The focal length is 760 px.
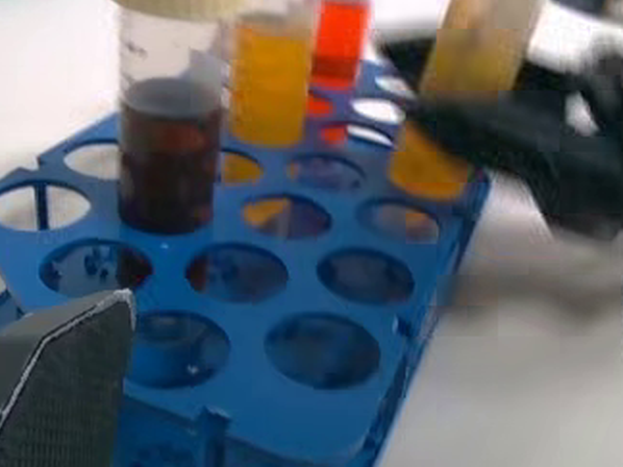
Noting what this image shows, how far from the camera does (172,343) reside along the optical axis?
0.189 metres

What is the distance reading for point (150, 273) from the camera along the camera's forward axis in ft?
0.669

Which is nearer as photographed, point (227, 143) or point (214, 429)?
point (214, 429)

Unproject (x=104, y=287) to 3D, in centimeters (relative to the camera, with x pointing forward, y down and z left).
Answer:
(20.8, 1.5, 5.7)

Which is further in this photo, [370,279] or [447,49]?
[447,49]

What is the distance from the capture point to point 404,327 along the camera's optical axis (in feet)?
0.644

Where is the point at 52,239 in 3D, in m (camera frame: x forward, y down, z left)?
(0.206, 0.002, 0.070)

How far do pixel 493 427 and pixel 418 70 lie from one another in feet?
0.426

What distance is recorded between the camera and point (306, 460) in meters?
0.152

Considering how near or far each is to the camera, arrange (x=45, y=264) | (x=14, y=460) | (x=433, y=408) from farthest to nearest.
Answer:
(x=433, y=408)
(x=45, y=264)
(x=14, y=460)

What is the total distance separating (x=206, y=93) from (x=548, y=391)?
0.482 feet

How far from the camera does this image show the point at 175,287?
0.643 ft

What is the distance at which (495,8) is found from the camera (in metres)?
0.251

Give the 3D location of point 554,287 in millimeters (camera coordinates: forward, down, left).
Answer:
(302, 22, -97)

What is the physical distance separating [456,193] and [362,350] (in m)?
0.091

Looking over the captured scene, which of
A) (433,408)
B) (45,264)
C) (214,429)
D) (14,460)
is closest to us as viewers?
(14,460)

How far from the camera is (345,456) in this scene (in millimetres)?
156

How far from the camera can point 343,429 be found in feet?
0.527

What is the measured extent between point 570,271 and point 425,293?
12.7 centimetres

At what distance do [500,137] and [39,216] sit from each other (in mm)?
144

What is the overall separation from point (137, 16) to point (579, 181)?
0.448 ft

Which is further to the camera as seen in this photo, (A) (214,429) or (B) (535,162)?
(B) (535,162)

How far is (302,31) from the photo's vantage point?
0.256 m
